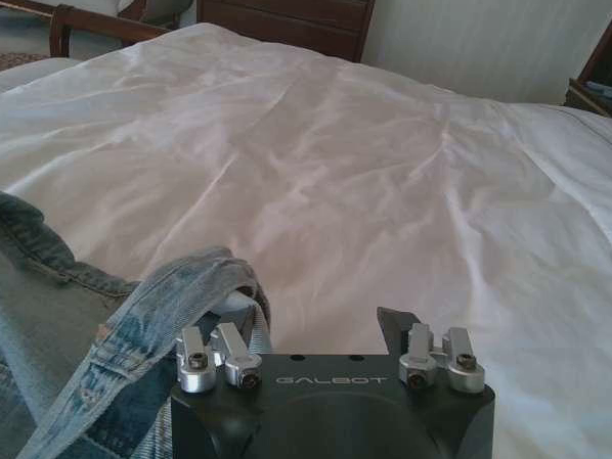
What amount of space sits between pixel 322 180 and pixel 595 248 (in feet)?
1.38

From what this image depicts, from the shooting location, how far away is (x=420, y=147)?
2.788ft

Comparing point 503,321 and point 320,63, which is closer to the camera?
point 503,321

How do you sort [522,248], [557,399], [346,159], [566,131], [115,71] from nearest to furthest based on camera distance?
[557,399], [522,248], [346,159], [115,71], [566,131]

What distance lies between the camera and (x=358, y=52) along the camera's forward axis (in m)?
2.69

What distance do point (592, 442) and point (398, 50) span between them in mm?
3233

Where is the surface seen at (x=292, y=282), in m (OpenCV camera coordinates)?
(-0.015, 0.058, 0.439)

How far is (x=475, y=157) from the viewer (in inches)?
34.03

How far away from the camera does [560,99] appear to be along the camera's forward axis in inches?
122.66

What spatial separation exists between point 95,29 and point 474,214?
1371 millimetres

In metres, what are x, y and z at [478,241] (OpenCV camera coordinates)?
(0.246, 0.017, 0.576)

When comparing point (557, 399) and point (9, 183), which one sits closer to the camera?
point (557, 399)

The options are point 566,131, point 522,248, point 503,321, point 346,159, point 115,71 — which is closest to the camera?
point 503,321

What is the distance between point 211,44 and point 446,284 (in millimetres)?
983

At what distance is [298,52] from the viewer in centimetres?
122.4

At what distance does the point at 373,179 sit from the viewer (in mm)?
670

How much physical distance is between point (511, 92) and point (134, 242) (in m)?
3.46

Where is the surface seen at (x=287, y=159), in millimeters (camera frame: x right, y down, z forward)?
(-32, -116, 663)

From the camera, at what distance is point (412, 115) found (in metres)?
1.01

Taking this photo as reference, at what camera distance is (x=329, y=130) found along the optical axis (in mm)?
802

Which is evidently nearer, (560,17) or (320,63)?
(320,63)

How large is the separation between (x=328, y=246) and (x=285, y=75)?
0.67 metres

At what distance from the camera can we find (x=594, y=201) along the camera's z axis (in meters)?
0.70
